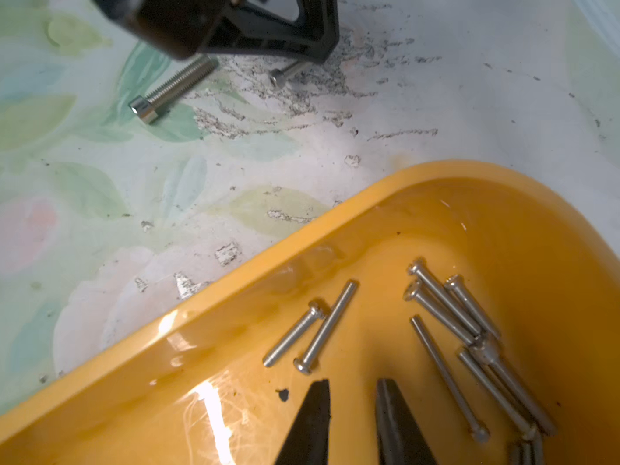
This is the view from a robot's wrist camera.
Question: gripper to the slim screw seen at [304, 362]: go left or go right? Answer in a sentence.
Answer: With the gripper as reference, the slim screw seen at [304, 362] sits to the left.

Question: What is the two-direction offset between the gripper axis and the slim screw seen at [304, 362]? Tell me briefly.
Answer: Move the gripper 0.019 m left and 0.023 m down.

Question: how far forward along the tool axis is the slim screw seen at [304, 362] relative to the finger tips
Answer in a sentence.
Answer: The axial distance from the jaws to the slim screw seen at [304, 362] is 0.030 m.

